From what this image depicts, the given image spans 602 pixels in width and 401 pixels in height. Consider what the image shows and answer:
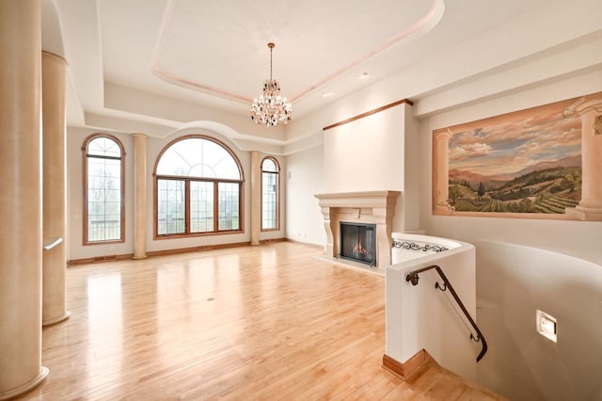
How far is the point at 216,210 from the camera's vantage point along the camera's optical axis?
867 centimetres

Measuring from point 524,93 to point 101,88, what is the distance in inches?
303

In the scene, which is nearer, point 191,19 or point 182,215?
point 191,19

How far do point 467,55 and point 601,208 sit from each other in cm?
301

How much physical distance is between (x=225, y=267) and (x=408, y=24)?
5822mm

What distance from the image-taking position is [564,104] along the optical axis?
3914 mm

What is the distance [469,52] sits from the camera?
4.45 metres

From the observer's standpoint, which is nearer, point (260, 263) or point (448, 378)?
point (448, 378)

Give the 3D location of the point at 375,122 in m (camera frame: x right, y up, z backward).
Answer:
(1.73, 1.80, -6.08)

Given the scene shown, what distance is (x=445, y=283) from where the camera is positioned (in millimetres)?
2662

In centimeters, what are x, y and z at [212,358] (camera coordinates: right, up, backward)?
(-86, -153, -254)

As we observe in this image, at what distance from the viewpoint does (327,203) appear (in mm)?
6961

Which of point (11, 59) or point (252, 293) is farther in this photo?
point (252, 293)

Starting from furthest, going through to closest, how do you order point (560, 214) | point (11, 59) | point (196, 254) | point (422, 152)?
point (196, 254), point (422, 152), point (560, 214), point (11, 59)

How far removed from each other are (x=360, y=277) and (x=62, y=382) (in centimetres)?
449

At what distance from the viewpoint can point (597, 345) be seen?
122 inches

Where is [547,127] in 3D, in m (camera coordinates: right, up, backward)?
(3.83, 1.13, -4.07)

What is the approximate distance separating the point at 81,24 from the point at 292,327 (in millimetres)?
4684

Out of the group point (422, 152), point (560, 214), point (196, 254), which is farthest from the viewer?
point (196, 254)

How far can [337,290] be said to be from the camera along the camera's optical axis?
4531 millimetres

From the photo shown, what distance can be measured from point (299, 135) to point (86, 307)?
22.0 ft

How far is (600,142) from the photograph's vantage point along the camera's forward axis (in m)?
3.61

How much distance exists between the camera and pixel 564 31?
3.52 m
